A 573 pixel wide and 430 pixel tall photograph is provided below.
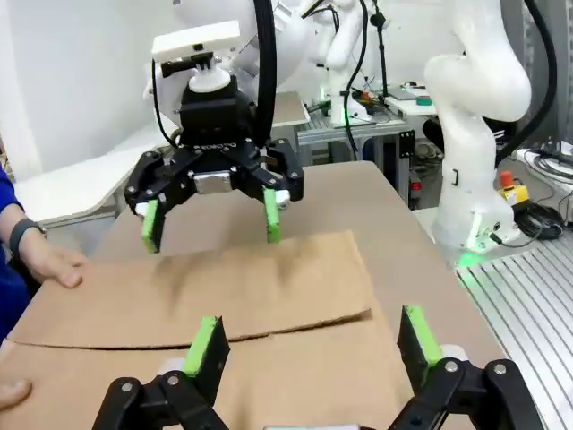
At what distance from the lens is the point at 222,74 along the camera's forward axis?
0.797 feet

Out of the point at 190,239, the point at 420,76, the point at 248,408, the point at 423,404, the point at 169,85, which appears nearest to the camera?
the point at 423,404

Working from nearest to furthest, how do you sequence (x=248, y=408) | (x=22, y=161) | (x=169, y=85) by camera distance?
(x=248, y=408), (x=169, y=85), (x=22, y=161)

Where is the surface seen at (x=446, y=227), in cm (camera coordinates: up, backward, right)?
(-1.1, -56.7, 32.0)

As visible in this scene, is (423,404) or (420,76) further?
(420,76)

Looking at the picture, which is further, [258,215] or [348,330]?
[258,215]

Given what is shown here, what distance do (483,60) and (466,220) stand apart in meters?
0.29

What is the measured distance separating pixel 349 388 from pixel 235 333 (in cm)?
9.5

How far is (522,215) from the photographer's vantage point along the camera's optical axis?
55.1 cm

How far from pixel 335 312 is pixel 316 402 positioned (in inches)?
2.93

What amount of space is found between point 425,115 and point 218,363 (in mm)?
1303

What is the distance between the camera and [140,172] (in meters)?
0.23

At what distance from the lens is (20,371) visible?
194 millimetres

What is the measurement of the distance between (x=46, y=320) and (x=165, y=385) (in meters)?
0.25

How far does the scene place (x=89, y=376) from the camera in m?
0.20

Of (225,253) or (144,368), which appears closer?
(144,368)

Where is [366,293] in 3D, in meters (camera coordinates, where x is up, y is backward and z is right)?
(-0.054, -0.236, 0.066)

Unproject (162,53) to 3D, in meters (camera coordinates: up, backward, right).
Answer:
(0.121, -0.202, -0.084)

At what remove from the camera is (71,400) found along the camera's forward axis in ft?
0.58

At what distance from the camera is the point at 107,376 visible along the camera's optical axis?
201mm

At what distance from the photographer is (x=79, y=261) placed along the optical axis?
33.2 cm

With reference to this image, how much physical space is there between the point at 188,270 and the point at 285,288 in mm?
102

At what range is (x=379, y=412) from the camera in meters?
0.15
